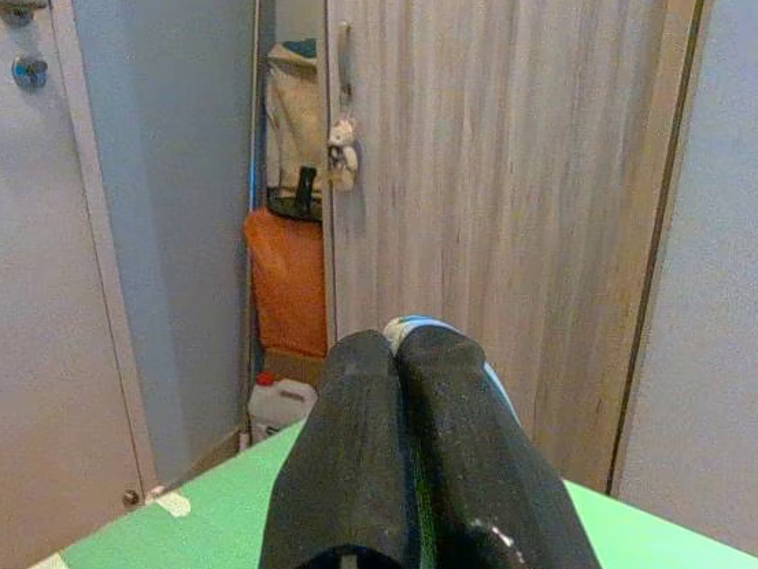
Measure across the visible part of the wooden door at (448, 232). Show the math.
Real size ≈ 47.2 cm
Endpoints: (337, 232), (650, 232)
Size in pixels = 650 - 337 = 313 px
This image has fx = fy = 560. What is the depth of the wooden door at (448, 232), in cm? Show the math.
Distance = focal length * real size / size in pixels = 560 * 47.2 / 313 = 84.4 cm
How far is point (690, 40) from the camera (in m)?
0.57
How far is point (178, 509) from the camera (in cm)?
47.6
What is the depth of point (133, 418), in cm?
100.8
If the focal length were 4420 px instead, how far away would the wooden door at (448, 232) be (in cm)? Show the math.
Distance = focal length * real size / size in pixels = 4420 * 47.2 / 313 = 666.5 cm
